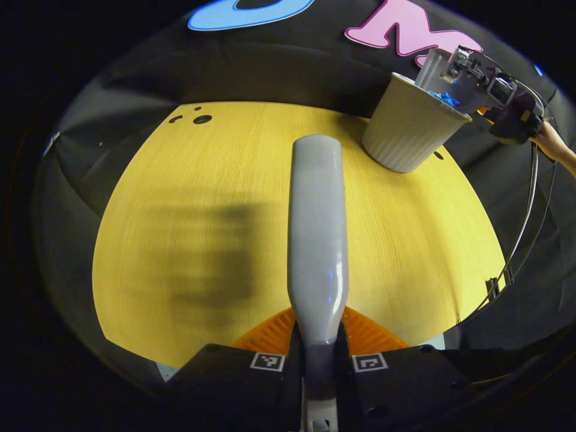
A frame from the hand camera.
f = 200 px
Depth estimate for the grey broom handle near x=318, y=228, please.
The grey broom handle near x=318, y=228 is at a depth of 0.095 metres.
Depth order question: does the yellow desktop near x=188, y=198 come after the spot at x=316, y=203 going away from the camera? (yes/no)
Yes.
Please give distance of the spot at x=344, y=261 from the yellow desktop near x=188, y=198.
Going straight from the spot at x=344, y=261 to the yellow desktop near x=188, y=198 covers 0.237 metres.
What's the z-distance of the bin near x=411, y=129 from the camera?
The depth of the bin near x=411, y=129 is 0.228 metres.
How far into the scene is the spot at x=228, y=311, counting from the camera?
From the viewpoint of this photo, the spot at x=228, y=311 is 0.184 metres away.
